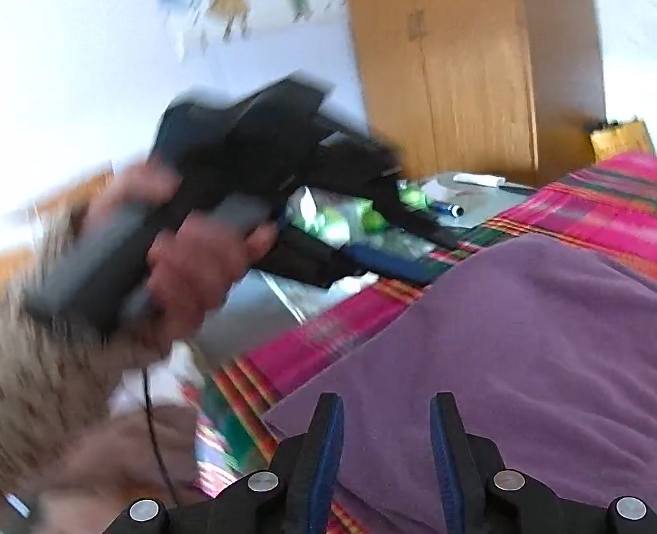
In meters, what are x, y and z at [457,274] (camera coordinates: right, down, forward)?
(0.084, 0.004, 0.253)

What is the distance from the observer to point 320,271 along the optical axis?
24.3cm

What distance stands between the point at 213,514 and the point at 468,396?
153 millimetres

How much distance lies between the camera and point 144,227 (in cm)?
16.9

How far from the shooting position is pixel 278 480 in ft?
0.230

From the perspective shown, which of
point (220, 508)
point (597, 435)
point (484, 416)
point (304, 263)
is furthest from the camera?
point (304, 263)

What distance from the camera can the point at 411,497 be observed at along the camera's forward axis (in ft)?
0.482

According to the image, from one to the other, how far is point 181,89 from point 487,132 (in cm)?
104.8

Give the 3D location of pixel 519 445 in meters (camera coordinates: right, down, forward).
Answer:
(0.083, 0.079, 0.150)

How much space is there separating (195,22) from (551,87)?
4.001 ft

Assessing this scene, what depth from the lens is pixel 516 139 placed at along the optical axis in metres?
1.031

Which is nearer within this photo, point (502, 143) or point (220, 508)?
point (220, 508)

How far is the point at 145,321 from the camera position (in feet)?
0.566

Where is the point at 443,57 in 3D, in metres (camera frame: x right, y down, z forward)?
(0.339, -0.675, 1.122)

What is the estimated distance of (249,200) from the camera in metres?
0.204

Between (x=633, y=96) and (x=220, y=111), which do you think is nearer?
(x=220, y=111)

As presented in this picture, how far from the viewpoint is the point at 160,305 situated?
6.78 inches

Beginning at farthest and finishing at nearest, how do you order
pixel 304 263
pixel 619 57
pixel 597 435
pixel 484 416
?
pixel 619 57
pixel 304 263
pixel 484 416
pixel 597 435

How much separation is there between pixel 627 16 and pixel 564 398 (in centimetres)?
153.0

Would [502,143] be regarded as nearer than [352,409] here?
No

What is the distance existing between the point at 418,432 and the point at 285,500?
0.125 metres

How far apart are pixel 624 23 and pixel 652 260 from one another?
1.342m

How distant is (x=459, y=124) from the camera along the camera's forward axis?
46.85 inches
